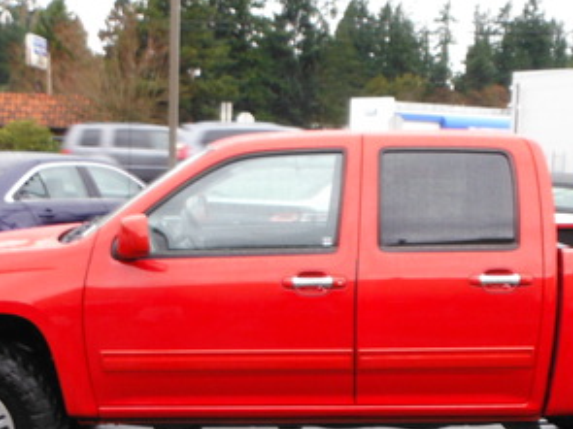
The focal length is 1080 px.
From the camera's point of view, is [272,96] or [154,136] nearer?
[154,136]

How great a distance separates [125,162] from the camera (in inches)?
918

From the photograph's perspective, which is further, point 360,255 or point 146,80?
point 146,80

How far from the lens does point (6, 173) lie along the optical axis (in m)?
10.3

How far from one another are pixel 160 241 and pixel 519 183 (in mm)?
1676

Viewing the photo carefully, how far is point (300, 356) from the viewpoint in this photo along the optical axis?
15.9 feet

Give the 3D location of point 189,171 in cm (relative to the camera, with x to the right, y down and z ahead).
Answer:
(-44, -19, 501)

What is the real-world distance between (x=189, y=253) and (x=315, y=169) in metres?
0.70

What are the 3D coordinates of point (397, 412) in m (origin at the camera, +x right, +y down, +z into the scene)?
(0.51, 0.92, 4.92)

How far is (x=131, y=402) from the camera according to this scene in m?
4.97

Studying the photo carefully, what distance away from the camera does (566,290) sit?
15.8 ft

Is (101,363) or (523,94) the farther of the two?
(523,94)

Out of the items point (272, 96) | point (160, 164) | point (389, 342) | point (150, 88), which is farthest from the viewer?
point (272, 96)

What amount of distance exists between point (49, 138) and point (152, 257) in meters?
31.8

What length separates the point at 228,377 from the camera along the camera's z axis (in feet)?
16.1

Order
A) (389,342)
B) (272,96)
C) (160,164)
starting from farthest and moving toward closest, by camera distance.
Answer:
(272,96) > (160,164) > (389,342)

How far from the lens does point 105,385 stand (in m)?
4.94

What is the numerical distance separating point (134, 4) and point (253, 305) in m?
56.2

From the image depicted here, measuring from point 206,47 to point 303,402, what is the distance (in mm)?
56788

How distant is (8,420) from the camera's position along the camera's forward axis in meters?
5.03

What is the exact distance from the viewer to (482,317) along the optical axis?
4.78 meters

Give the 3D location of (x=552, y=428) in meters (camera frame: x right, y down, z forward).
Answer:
(1.50, 1.20, 5.92)

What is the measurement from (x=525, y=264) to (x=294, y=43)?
214ft
